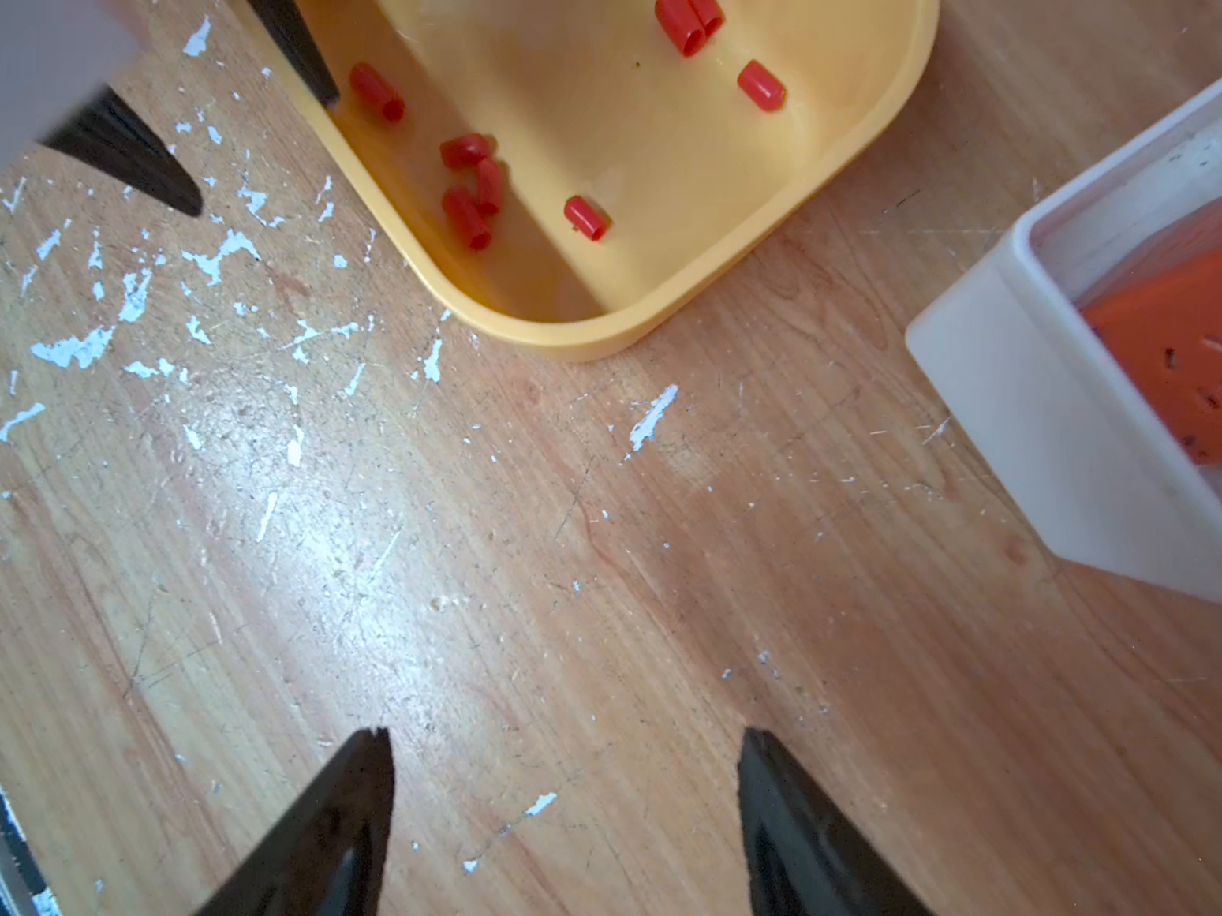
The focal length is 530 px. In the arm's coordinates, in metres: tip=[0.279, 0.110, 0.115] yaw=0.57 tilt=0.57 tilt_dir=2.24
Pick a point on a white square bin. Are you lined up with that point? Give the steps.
White square bin: at (1022, 427)
Spot straight below the gripper: (597, 641)
Error right in the picture ≈ 0.130 m
Error up in the picture ≈ 0.069 m
Picture right, in the arm's axes = (cos(yaw), sin(yaw)) = (cos(0.57), sin(0.57)) = (0.842, 0.540)
Picture up, in the arm's axes = (-sin(yaw), cos(yaw)) = (-0.540, 0.842)
Move = error right · picture right + error up · picture up = 0.130 · (0.842, 0.540) + 0.069 · (-0.540, 0.842) = (0.072, 0.128) m
New position = tip + move = (0.279, 0.110) + (0.072, 0.128) = (0.351, 0.238) m
Length of the move = √(0.072² + 0.128²) = 0.147 m
Lined up (within 0.02 m)? 0.147 ≥ 0.02, so no
